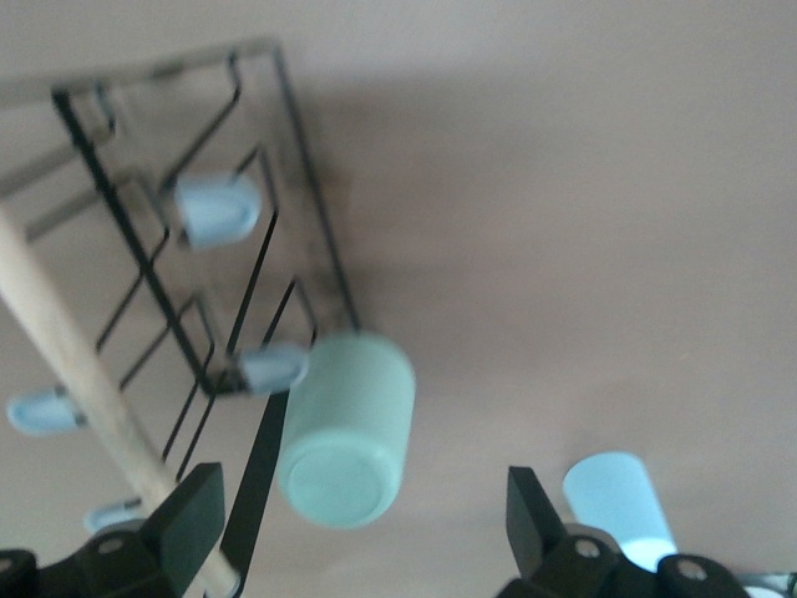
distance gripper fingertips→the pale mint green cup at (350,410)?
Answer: 88 millimeters.
